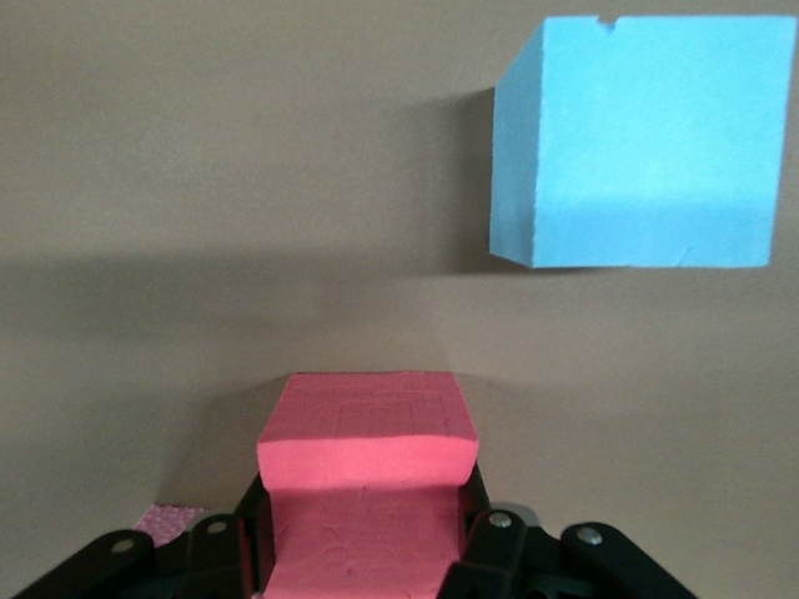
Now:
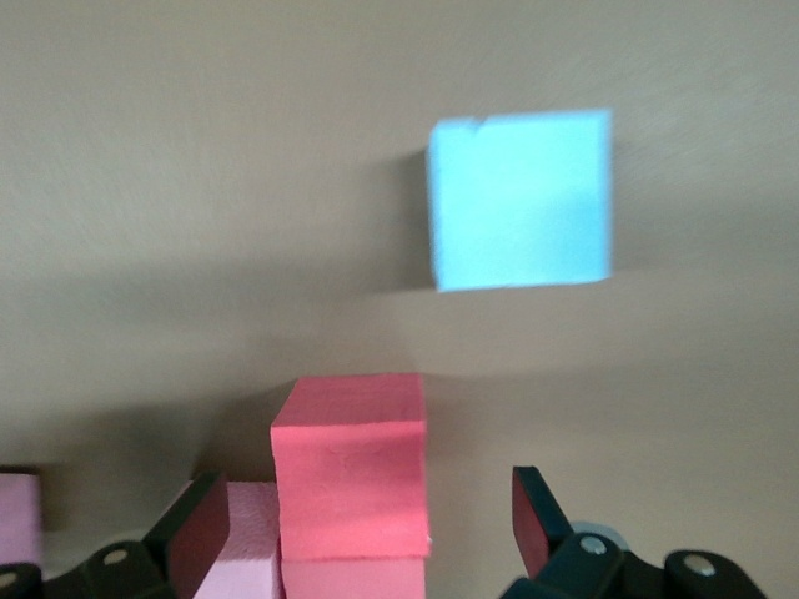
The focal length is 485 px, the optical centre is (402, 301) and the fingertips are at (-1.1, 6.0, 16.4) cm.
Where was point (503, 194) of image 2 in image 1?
[637, 130]
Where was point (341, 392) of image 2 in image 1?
[354, 394]
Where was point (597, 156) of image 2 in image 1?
[779, 80]
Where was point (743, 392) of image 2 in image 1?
out of view
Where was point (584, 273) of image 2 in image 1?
[740, 255]
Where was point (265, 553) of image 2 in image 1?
out of view
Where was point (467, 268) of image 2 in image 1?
[573, 237]
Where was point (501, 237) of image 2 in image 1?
[627, 194]
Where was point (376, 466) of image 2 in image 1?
[406, 498]
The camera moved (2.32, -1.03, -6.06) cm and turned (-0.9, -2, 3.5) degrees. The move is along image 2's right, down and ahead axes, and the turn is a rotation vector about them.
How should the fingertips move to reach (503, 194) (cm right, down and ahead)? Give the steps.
In image 1: (637, 130)
Lens distortion: small
Without the rotation = (637, 130) rotated by (0.9, 2, -3.5) degrees = (648, 103)
Disparity in x = 648 − 503 = 145 px
Pixels from centre = 648 − 402 = 246 px
Depth = (focal length × move right − pixels from centre × move ahead) / disparity = (485 × 2.32 − 246 × (-6.06)) / 145 = (1125.2 − (-1490.76)) / 145 = 2615.96 / 145 = 18.0 cm
Right of the camera = (x − centre x) × depth / focal length = (503 − 402) × 18.0 / 485 = 3.7 cm
Down from the camera = (y − centre y) × depth / focal length = (194 − 301) × 18.0 / 485 = -4.0 cm
Offset = (right, down, depth) − fingertips = (3.7, -4.0, 18.0) − (-1.1, 6.0, 16.4) = (4.8, -10.0, 1.6) cm
Between the fingers? no
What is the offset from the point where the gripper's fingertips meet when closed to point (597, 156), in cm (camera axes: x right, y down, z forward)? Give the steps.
In image 1: (779, 80)
Lens distortion: small
Without the rotation = (779, 80) rotated by (0.9, 2, -3.5) degrees = (795, 40)
Disparity in x = 795 − 597 = 198 px
Pixels from centre = 795 − 402 = 393 px
Depth = (focal length × move right − pixels from centre × move ahead) / disparity = (485 × 2.32 − 393 × (-6.06)) / 198 = (1125.2 − (-2381.58)) / 198 = 3506.78 / 198 = 17.7 cm
Right of the camera = (x − centre x) × depth / focal length = (597 − 402) × 17.7 / 485 = 7.1 cm
Down from the camera = (y − centre y) × depth / focal length = (156 − 301) × 17.7 / 485 = -5.3 cm
Offset = (right, down, depth) − fingertips = (7.1, -5.3, 17.7) − (-1.1, 6.0, 16.4) = (8.2, -11.3, 1.3) cm
Between the fingers? no
